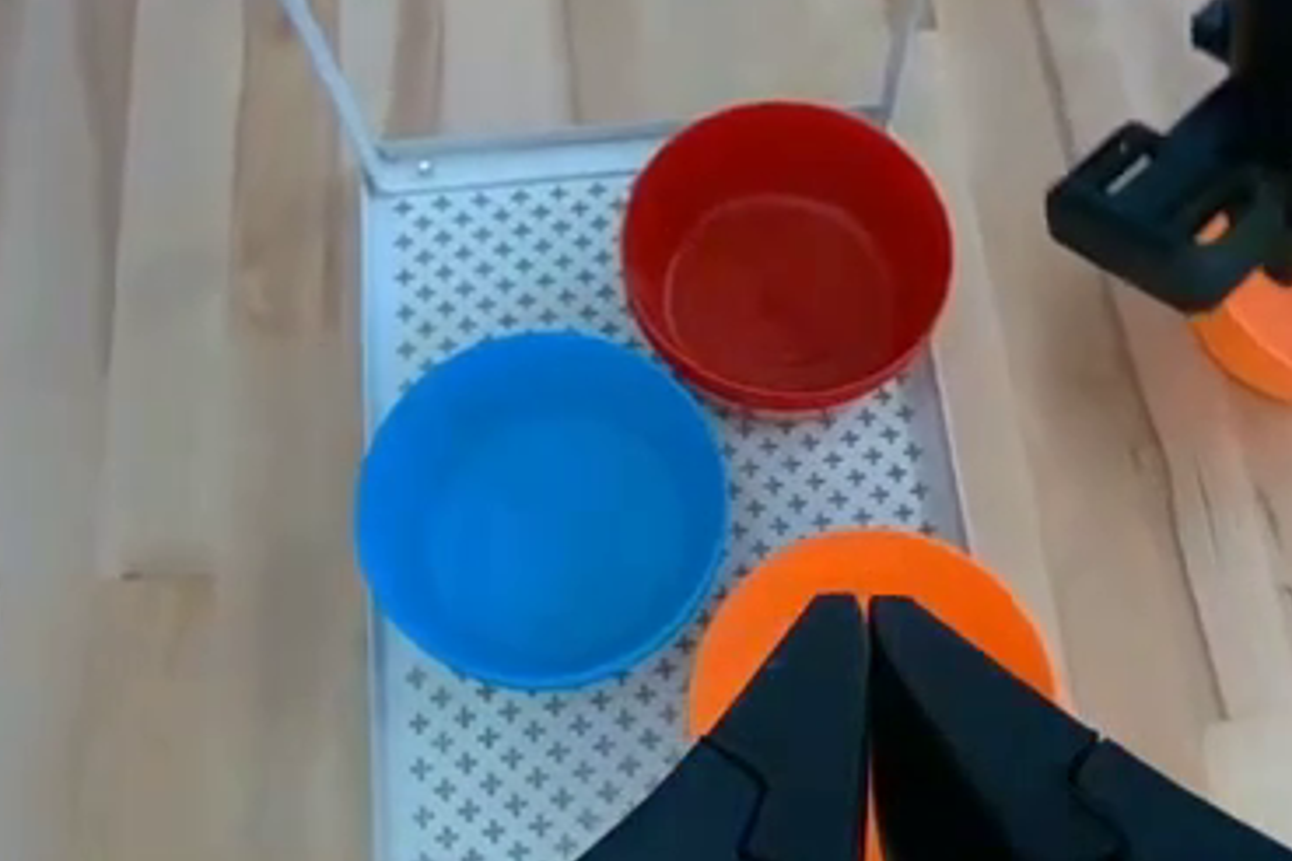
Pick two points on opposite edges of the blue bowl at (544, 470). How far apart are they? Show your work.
Actual size ≈ 12.2 cm
Edge pixels: (358, 511), (726, 511)
Size in the image = 726 − 358 = 368 px
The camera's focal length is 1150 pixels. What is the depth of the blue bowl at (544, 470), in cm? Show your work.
Distance from the camera = focal length × actual size ÷ size in the image = 1150 × 12.2 ÷ 368 = 38.1 cm
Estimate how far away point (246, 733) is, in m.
0.40
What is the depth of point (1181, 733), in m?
0.42
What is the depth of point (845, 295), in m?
0.46
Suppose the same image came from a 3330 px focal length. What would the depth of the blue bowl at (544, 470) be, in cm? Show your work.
Distance from the camera = focal length × actual size ÷ size in the image = 3330 × 12.2 ÷ 368 = 110.4 cm
